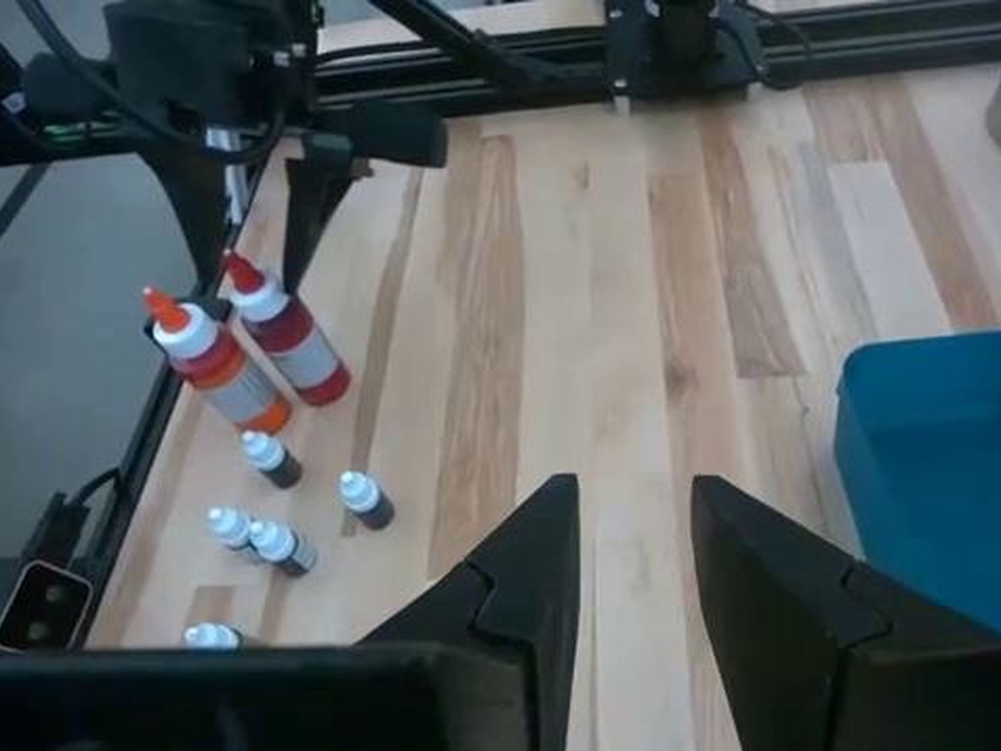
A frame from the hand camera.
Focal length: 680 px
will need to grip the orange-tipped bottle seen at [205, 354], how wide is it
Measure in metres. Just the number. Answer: 0.034
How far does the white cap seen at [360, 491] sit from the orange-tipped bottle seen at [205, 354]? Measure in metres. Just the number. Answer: 0.111
